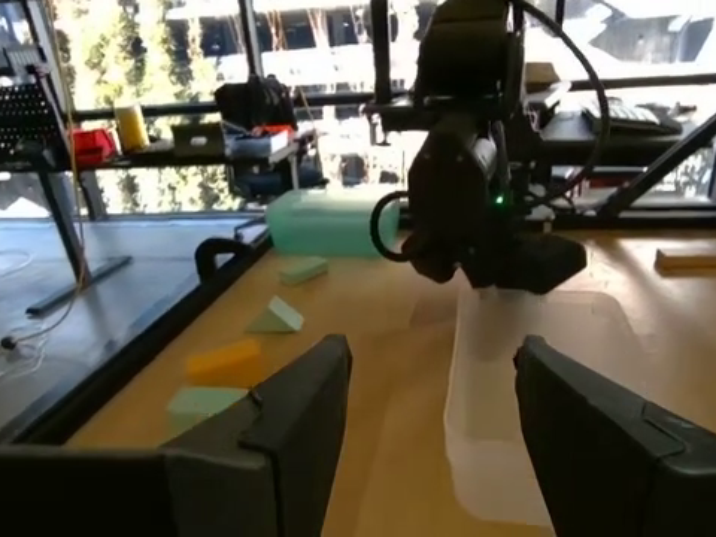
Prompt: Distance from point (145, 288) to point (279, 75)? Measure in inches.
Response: Looks like 65.5 inches.

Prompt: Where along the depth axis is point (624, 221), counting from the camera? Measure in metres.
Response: That's 0.726 metres.

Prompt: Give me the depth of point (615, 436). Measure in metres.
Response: The depth is 0.062 metres.

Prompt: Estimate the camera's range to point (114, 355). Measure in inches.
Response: It's roughly 18.4 inches from the lens.

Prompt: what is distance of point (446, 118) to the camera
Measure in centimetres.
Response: The depth is 36.6 centimetres.

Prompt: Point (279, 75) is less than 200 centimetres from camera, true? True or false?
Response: false

